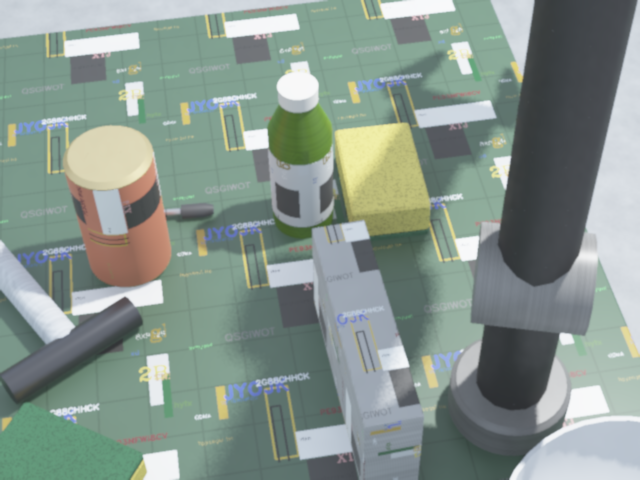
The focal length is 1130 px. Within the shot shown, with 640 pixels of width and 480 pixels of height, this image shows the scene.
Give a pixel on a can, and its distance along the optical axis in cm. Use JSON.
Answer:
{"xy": [118, 205], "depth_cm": 82.5}

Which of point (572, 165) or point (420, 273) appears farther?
point (420, 273)

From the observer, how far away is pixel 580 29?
54.6cm

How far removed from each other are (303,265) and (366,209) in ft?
0.225

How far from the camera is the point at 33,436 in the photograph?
30.96 inches

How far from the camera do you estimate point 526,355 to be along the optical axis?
2.402 feet

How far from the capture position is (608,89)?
1.895ft

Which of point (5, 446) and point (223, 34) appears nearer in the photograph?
point (5, 446)

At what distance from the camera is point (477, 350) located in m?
0.816

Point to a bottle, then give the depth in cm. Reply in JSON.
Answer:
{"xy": [300, 158], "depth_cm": 86.1}

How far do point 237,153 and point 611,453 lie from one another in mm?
420

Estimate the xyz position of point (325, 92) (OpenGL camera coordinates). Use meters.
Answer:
(0.005, 0.137, -1.047)

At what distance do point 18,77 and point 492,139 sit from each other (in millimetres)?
447

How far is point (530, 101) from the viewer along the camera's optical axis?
59.3 cm

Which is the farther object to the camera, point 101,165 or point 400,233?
point 400,233

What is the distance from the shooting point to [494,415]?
78.1cm

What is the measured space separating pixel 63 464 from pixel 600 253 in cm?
141.0

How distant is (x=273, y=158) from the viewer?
876 mm

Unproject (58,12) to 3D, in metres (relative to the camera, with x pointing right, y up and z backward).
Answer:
(-0.571, 0.497, -2.469)
